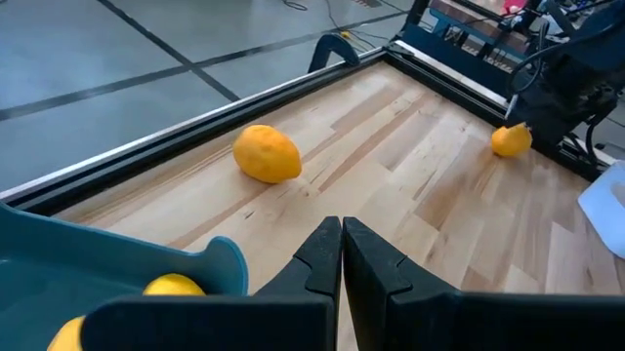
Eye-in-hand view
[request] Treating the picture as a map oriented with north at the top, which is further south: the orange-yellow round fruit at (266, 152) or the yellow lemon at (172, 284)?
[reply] the yellow lemon
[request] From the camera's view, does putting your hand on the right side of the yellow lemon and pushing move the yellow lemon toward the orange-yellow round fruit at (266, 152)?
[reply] no
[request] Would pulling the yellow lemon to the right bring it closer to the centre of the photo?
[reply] yes
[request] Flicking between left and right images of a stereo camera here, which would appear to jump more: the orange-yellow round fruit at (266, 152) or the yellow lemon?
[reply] the yellow lemon
